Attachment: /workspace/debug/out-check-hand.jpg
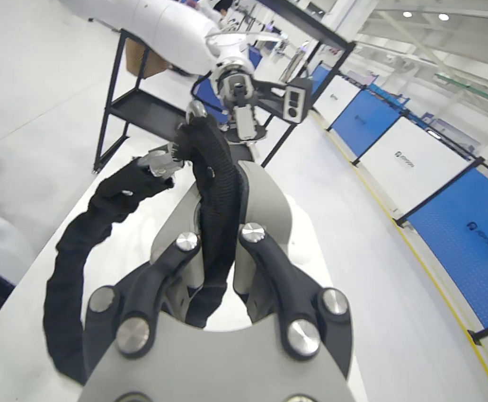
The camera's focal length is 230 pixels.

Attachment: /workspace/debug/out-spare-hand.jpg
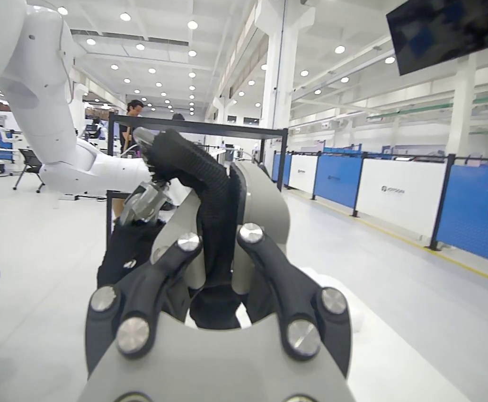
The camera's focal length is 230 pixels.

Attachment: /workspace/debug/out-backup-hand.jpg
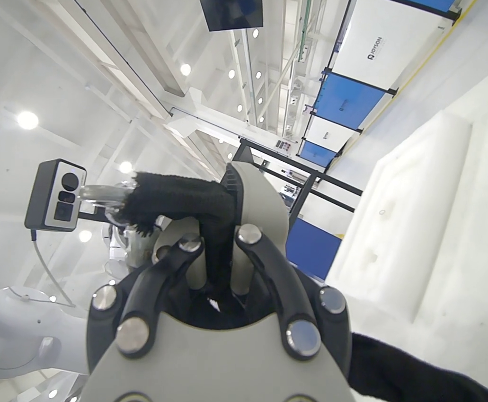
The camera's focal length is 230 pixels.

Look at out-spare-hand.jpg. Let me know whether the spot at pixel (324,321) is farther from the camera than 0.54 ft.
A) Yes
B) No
B)
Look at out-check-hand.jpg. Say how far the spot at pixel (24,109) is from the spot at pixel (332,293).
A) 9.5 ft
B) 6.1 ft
B)
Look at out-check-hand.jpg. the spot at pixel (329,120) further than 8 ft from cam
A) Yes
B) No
A)
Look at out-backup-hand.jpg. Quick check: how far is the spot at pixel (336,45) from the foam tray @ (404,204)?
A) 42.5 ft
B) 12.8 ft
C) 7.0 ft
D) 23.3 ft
B)
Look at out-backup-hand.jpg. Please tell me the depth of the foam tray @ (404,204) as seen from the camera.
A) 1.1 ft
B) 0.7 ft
A)
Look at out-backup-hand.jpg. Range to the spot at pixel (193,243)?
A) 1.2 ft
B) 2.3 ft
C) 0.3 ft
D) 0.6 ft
C)
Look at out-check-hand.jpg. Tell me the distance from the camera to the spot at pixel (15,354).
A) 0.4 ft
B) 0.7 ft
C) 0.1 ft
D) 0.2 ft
B)
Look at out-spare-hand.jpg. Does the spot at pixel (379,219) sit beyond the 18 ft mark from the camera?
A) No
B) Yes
A)
